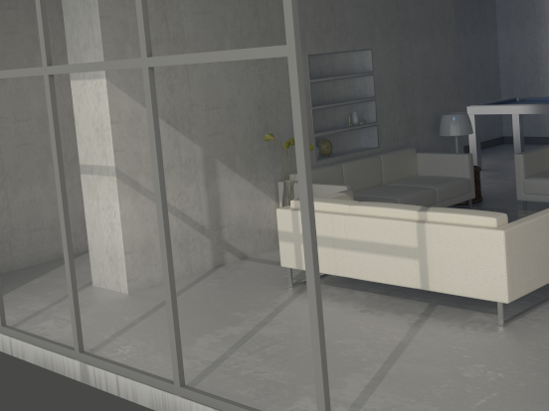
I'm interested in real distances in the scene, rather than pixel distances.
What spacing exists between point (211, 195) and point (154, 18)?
152cm

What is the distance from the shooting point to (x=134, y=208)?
22.1 feet

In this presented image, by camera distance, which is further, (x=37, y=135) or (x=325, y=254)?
(x=37, y=135)

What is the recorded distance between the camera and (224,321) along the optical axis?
232 inches

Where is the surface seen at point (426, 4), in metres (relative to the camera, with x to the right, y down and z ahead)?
(1.60, -2.13, 9.21)

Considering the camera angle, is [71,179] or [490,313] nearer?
[490,313]

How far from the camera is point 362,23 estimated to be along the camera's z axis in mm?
8501

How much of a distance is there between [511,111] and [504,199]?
189 centimetres

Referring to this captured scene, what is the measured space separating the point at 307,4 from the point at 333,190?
1827 millimetres

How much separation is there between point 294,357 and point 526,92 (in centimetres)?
918

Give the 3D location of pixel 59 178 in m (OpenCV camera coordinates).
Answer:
(-1.26, -0.16, 5.15)

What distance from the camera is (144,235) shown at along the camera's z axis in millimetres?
6833

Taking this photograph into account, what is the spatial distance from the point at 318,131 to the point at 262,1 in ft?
4.69

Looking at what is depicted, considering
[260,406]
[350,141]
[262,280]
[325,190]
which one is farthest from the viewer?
[350,141]

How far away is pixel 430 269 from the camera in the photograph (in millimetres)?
5592

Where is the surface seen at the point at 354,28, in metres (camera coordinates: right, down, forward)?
(0.77, -1.71, 8.42)

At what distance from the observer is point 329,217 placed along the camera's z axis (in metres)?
6.12

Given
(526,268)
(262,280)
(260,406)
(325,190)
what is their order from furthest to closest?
1. (325,190)
2. (262,280)
3. (526,268)
4. (260,406)

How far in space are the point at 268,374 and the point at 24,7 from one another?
177 inches

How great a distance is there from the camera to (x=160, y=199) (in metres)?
4.49

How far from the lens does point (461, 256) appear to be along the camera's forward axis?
213 inches

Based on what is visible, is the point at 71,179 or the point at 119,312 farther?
the point at 71,179

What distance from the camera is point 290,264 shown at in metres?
6.48
